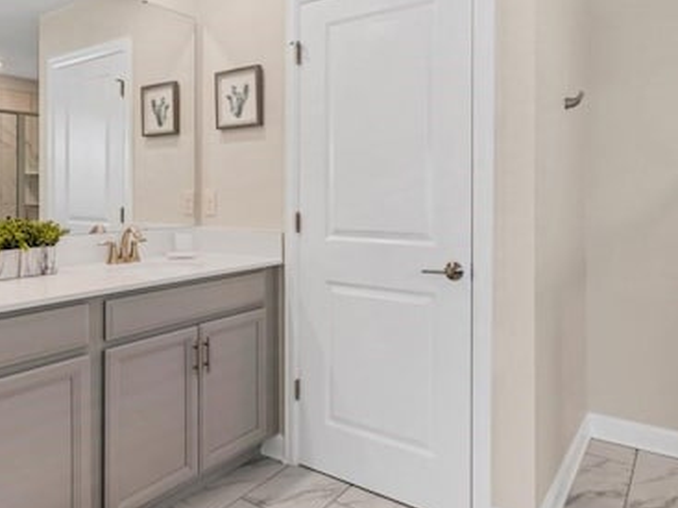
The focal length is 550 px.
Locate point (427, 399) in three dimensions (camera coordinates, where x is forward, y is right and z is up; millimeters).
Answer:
(2118, 321, -527)

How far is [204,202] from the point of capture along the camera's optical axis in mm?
2688

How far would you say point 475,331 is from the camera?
6.51 feet

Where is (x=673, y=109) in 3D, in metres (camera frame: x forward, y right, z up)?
(2.57, 1.53, 0.67)

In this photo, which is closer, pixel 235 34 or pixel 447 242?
pixel 447 242

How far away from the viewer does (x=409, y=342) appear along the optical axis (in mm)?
2146

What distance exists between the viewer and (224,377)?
2233mm

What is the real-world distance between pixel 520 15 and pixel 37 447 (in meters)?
2.00

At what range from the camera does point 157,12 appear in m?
2.45

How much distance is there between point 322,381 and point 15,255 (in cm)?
129

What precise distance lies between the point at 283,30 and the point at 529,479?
77.2 inches

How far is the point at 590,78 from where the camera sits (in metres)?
2.72

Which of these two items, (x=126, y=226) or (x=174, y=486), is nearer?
(x=174, y=486)

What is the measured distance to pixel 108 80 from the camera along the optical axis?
2363 millimetres

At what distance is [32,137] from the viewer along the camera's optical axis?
84.5 inches

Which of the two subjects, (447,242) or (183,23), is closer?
(447,242)

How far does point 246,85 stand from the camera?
8.06ft

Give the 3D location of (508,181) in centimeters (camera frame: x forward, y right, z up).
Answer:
(189, 57, 25)

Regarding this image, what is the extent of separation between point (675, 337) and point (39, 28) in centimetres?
310

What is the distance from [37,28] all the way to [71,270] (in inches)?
38.9

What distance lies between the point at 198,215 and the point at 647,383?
7.53 feet
